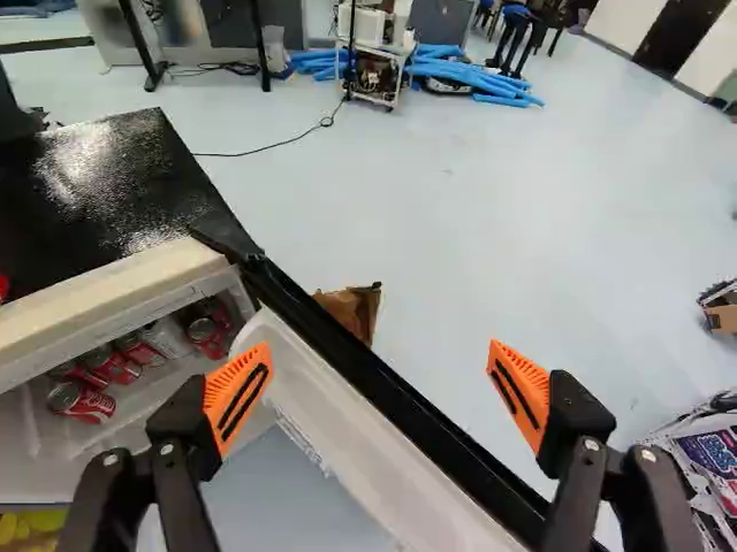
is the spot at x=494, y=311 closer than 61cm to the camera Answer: no
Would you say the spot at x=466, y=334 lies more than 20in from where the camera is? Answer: yes
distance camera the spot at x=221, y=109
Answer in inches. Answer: about 83.8in
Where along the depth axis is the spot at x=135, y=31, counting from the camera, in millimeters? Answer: about 1995mm
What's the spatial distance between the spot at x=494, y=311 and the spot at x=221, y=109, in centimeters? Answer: about 248.6cm
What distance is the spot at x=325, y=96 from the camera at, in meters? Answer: about 2.486m
